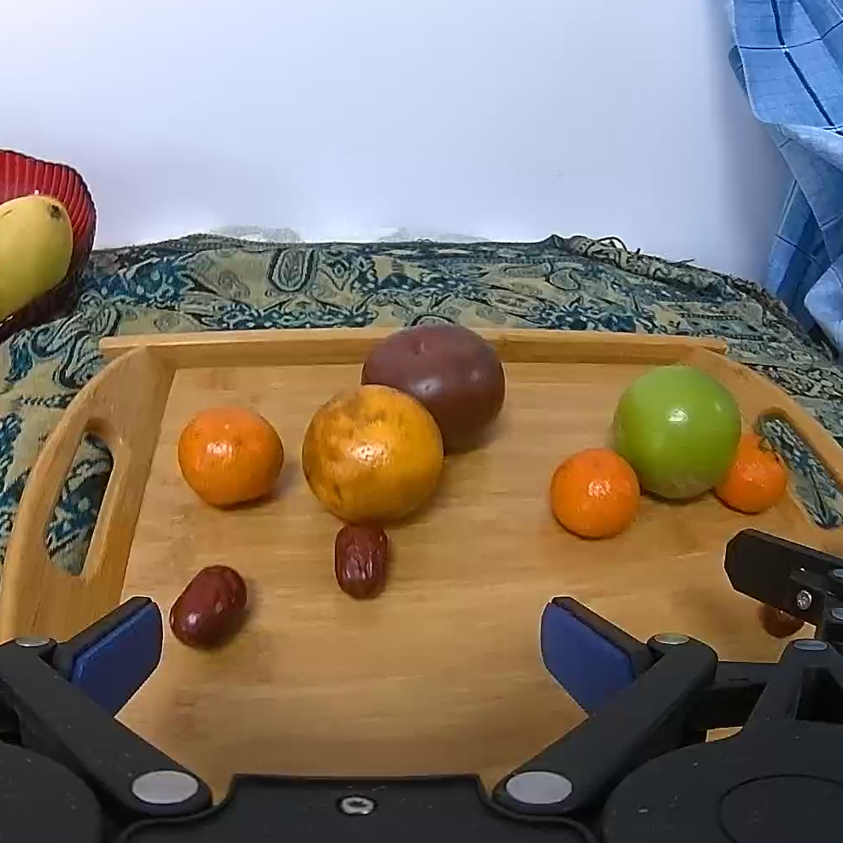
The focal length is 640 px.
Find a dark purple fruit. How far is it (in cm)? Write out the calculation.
Location: (434, 385)
Edges: (390, 335), (496, 417)
Size in pixels = √((496 - 390)² + (417 - 335)²) = 134 px
Physical size ≈ 6.0 cm
Depth = focal length × physical size / size in pixels = 640 × 6.0 / 134 = 28.7 cm
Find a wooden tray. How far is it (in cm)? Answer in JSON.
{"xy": [445, 680], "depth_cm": 20.0}
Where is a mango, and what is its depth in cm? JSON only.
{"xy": [20, 257], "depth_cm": 37.1}
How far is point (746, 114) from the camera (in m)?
0.570
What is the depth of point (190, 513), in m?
0.256
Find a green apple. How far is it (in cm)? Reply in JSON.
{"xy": [677, 432], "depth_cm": 24.0}
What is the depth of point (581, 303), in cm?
45.2
